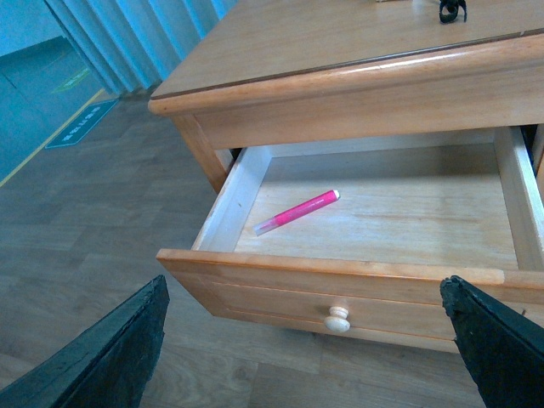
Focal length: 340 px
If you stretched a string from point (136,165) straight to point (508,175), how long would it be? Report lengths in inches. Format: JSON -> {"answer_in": 53.1}
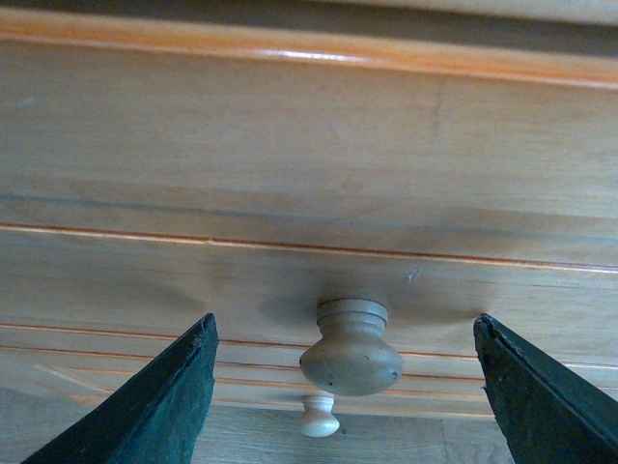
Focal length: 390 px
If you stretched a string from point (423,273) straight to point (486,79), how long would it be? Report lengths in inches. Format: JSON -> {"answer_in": 1.8}
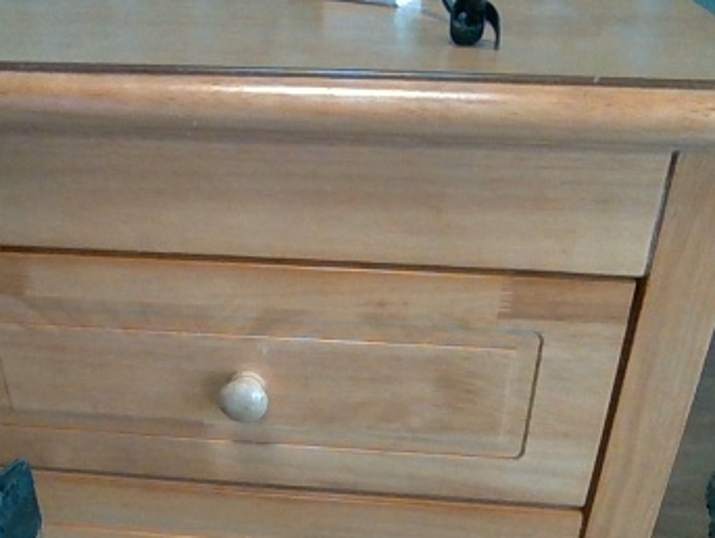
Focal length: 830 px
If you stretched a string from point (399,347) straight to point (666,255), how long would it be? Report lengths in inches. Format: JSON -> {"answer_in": 5.3}
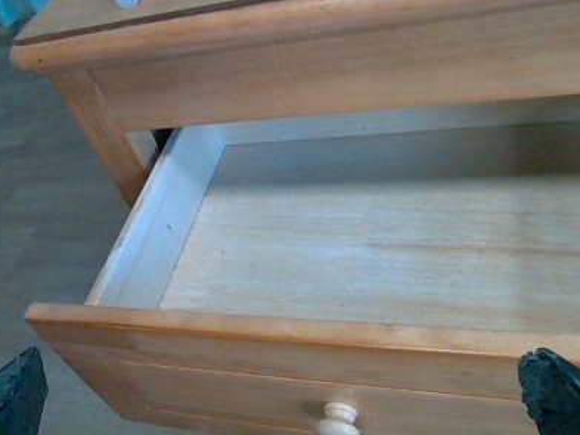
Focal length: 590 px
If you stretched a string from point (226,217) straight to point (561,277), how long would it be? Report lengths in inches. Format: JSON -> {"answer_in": 10.5}
